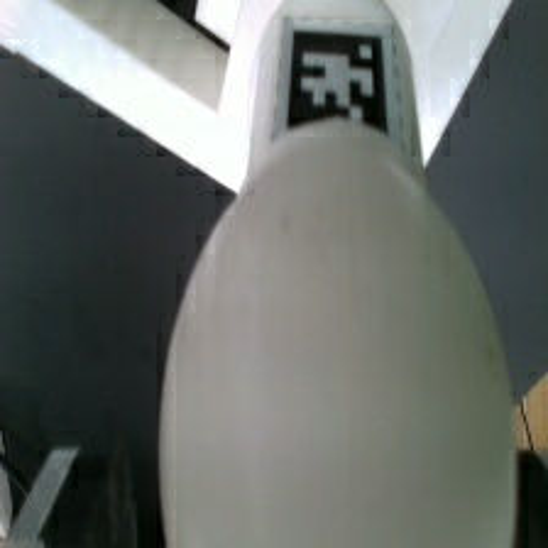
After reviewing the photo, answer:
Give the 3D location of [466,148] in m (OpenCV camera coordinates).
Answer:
(0.098, -0.036, 0.203)

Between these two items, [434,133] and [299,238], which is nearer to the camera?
[299,238]

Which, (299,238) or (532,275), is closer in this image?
(299,238)

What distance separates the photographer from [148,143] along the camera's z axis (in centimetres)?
21.3

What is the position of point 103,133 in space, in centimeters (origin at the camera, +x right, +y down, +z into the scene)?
(-9.5, -4.2, 21.2)

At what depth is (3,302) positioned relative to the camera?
27.7 cm

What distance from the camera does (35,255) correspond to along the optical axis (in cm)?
25.5

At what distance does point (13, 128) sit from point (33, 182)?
0.02 meters

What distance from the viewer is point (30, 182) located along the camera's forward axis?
0.23m

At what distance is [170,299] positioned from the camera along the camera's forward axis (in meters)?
0.27

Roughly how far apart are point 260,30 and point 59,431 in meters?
0.32

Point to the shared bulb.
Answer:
(343,368)

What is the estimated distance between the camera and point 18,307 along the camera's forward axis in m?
0.28

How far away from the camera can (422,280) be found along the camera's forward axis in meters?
0.06

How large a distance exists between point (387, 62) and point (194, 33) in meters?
0.12

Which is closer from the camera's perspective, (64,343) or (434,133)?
(434,133)

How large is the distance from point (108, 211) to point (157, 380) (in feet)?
0.32

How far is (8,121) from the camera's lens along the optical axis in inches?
8.34
